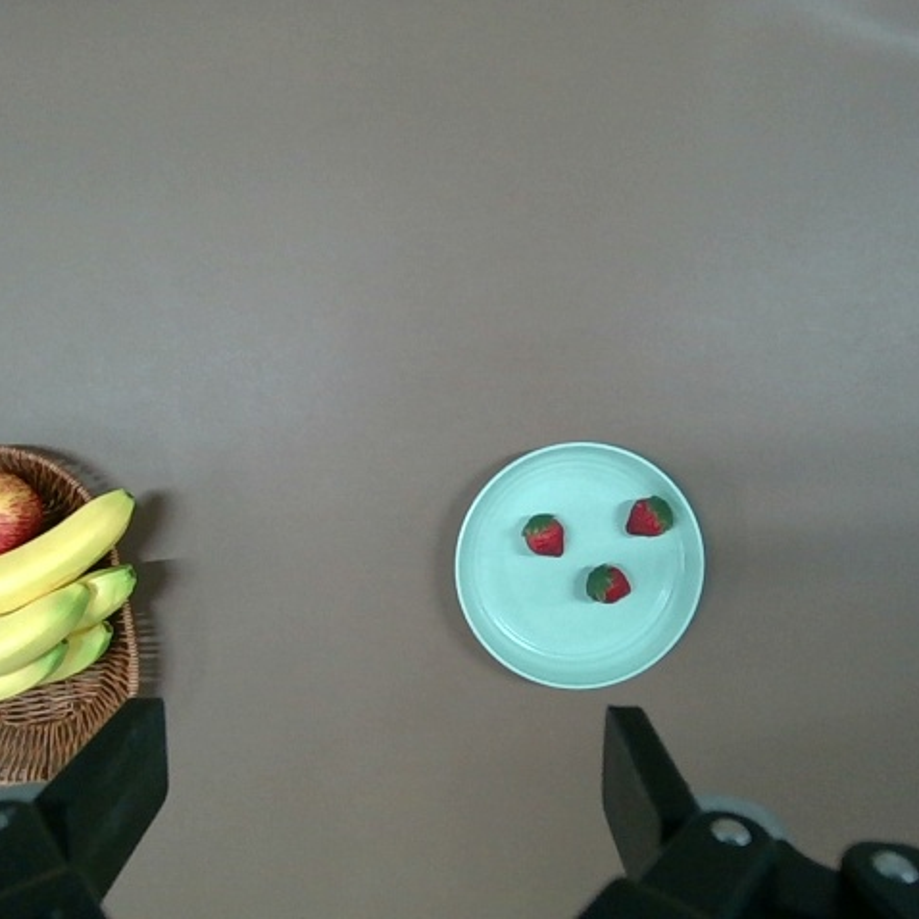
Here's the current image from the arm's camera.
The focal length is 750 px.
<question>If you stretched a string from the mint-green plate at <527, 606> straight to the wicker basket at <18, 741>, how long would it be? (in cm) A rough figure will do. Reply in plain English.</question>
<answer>The vector from the mint-green plate at <527, 606> to the wicker basket at <18, 741> has a length of 44 cm.</answer>
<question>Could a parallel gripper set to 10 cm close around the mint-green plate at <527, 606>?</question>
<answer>no</answer>
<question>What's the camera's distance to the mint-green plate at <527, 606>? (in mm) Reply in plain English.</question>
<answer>The mint-green plate at <527, 606> is at a depth of 615 mm.</answer>
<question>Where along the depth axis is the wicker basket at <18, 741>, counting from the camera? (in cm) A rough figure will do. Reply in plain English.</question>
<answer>The wicker basket at <18, 741> appears at a camera distance of 62 cm.</answer>
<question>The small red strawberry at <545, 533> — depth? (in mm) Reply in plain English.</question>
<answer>Along the camera's viewing axis, the small red strawberry at <545, 533> is 585 mm out.</answer>
